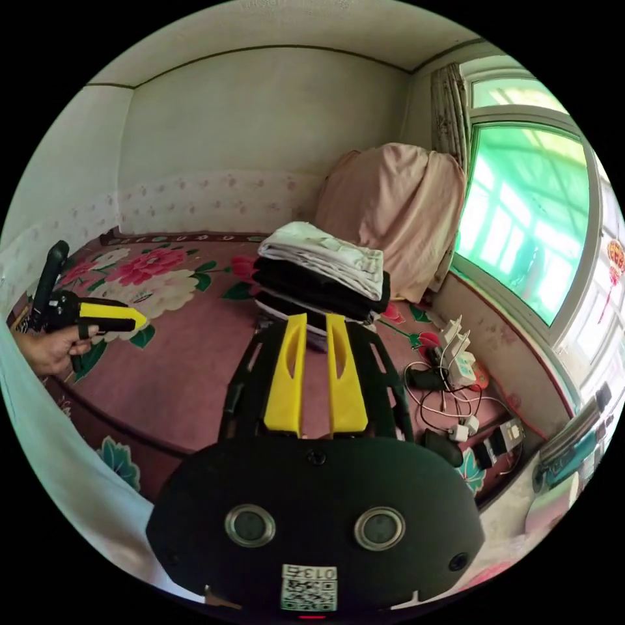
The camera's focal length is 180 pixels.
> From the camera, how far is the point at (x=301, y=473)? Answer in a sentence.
It's about 4.1 centimeters away.
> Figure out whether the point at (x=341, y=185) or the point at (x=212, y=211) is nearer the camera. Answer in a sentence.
The nearer one is the point at (x=341, y=185).
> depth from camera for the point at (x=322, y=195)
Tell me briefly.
About 144.6 centimeters from the camera.
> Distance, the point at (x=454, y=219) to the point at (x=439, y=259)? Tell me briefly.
Around 26.3 centimeters, point to point.
